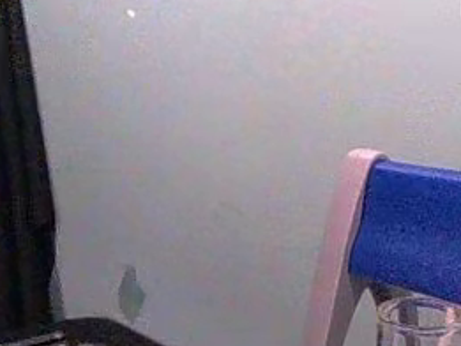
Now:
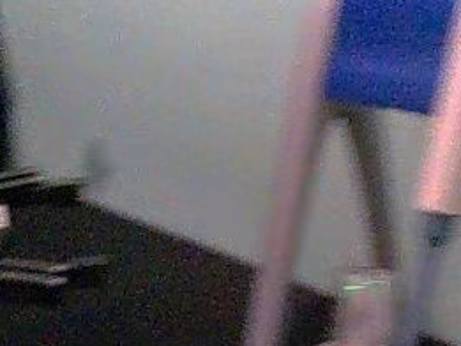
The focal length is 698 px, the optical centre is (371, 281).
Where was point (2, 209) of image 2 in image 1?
out of view
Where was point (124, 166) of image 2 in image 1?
[157, 295]
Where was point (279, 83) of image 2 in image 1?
[311, 229]
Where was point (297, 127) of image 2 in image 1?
[323, 302]
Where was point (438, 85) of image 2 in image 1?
out of view
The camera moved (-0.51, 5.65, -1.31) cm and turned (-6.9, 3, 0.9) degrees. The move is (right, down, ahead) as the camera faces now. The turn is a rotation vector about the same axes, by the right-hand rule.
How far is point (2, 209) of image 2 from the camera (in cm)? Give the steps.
Match in image 1: out of view, so can't triangulate
Estimated depth ≈ 41.4 cm
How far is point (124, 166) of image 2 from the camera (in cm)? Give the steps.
Match in image 1: (157, 295)
Lens distortion: small
Without the rotation = (157, 295) rotated by (6.9, -3, -0.9) degrees = (115, 214)
Disparity in y = 214 - 166 = 48 px
Pixels from centre = 214 - 281 = -67 px
Depth = (focal length * move down - pixels from centre * move ahead) / disparity = (698 * 5.65 - (-67) * (-1.31)) / 48 = (3943.7 - 87.77) / 48 = 3855.93 / 48 = 80.3 cm
